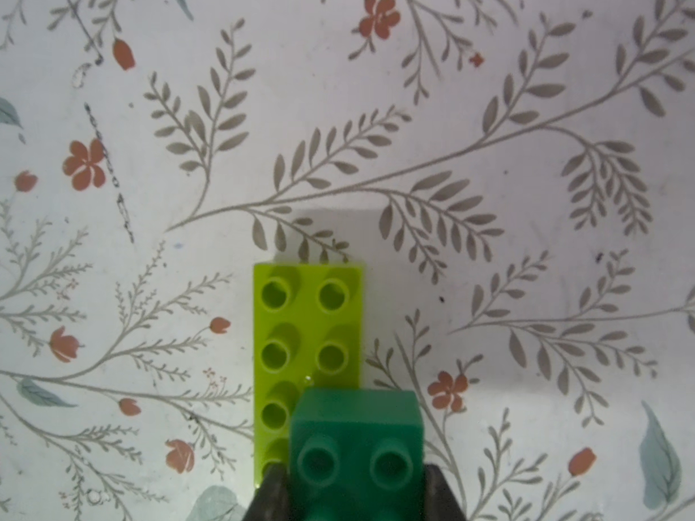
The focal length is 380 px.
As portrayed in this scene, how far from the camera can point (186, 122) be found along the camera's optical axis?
131 millimetres

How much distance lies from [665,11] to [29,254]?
0.732 feet

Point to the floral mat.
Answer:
(581,88)

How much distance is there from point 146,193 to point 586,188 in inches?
5.73

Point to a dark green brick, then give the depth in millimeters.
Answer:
(354,505), 83 millimeters

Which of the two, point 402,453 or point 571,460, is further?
point 571,460

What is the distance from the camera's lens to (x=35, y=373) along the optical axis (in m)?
0.14

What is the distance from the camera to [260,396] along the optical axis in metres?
0.11

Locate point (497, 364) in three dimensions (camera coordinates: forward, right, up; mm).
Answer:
(124, 50, -32)

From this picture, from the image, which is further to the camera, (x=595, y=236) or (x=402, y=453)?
(x=595, y=236)

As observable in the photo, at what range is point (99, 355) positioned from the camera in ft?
0.45

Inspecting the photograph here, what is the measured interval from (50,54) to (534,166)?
0.17 metres

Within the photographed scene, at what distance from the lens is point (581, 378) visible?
12.1 centimetres

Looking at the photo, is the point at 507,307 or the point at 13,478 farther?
the point at 13,478

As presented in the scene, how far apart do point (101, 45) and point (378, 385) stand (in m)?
0.14

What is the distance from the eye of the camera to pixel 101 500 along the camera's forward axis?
0.463 feet

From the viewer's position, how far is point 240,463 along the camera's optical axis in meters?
0.13

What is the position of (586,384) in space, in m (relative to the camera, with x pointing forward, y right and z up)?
(0.121, 0.079, -0.038)

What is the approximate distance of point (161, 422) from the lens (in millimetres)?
137
